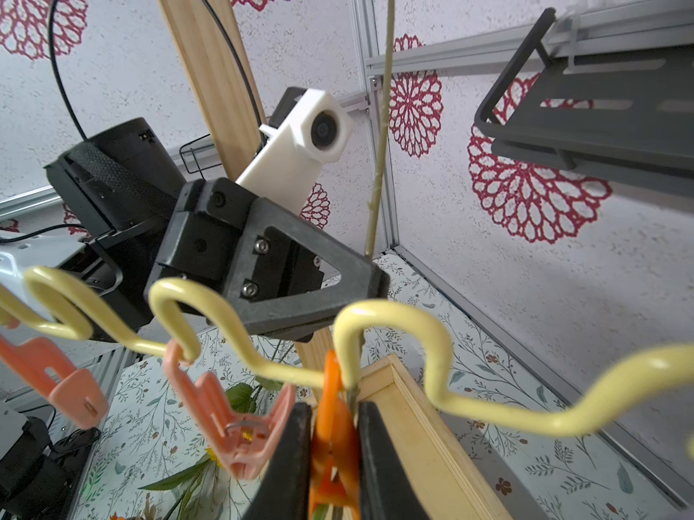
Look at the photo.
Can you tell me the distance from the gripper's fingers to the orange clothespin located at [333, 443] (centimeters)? 1.8 cm
